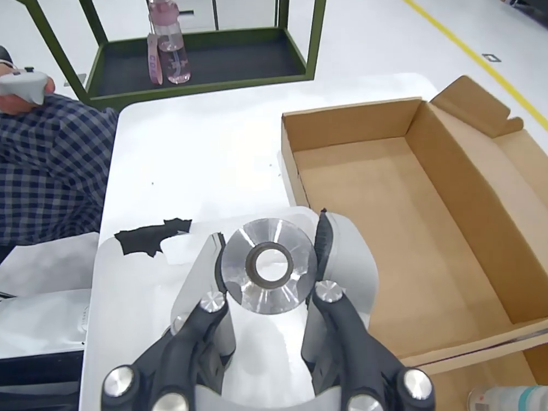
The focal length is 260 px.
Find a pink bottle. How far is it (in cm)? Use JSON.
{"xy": [163, 10], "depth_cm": 67.5}
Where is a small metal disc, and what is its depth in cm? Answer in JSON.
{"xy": [275, 294], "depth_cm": 10.7}
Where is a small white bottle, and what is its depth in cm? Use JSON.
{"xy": [500, 406], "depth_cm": 20.0}
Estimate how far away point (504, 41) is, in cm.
205.8
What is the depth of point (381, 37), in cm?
191.5
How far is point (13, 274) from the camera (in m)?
0.892
